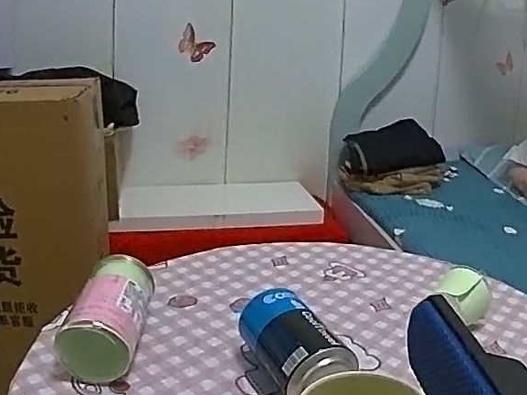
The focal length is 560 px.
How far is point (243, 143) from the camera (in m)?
1.99
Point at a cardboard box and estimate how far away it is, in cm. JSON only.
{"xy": [4, 161], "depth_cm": 118.5}
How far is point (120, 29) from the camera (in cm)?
185.5
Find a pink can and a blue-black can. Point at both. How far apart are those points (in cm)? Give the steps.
Pink can: pixel (100, 334), depth ≈ 44.5 cm
Blue-black can: pixel (288, 338), depth ≈ 43.3 cm
Gap across the image ≈ 15.5 cm
Depth gap = 44.5 − 43.3 = 1.2 cm
Total distance = √(gap across the image² + depth gap²) = √(15.5² + 1.2²) = 15.5 cm
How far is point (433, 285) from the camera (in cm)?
62.2
